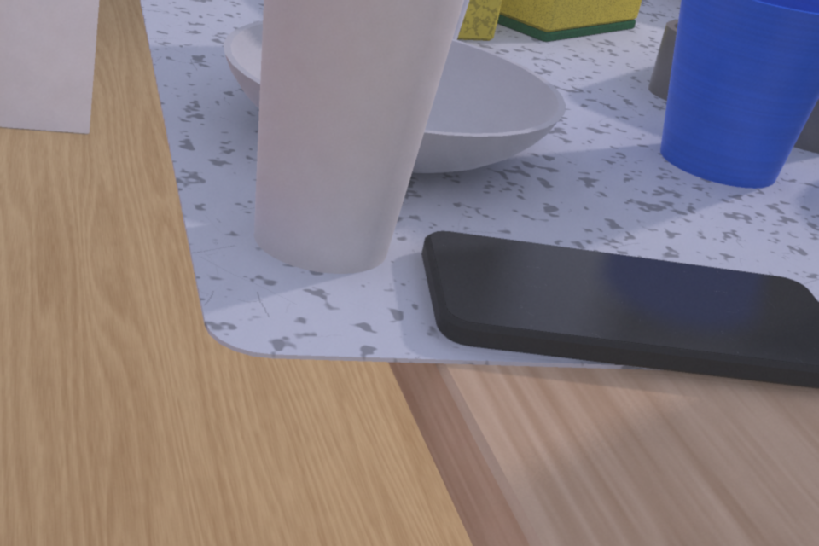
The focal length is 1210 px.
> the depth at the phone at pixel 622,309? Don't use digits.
forty centimetres
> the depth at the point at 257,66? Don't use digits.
fifty-two centimetres
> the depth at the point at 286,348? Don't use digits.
thirty-five centimetres
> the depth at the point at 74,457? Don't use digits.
one hundred fifty-eight centimetres
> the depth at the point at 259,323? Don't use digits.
thirty-six centimetres
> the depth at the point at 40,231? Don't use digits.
two hundred thirteen centimetres
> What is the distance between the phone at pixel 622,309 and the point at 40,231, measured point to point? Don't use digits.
one hundred eighty-eight centimetres
